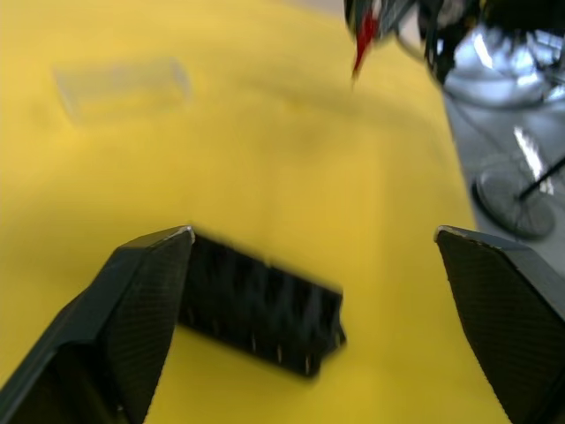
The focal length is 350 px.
(1) How much distance separates the camera from point column 450, row 231, in inches?
Solution: around 3.7 inches
(2) How much distance separates the camera from point column 322, row 386, in inches?
Solution: around 6.8 inches
(3) How much distance separates the camera from point column 366, row 18, in inches?
Solution: around 5.1 inches
(4) How much distance separates the camera from point column 135, row 303, in inches?
Solution: around 2.5 inches
(5) How much distance separates the camera from point column 172, row 250, in inches?
Solution: around 3.3 inches
(6) How much distance separates the camera from point column 43, row 110, in inches?
Solution: around 9.6 inches
(7) From point column 172, row 250, how far is point column 43, row 110, in inches?
Solution: around 8.8 inches
(8) How far is point column 493, row 337 from me, looking through this camera, in inches?
Solution: around 2.9 inches
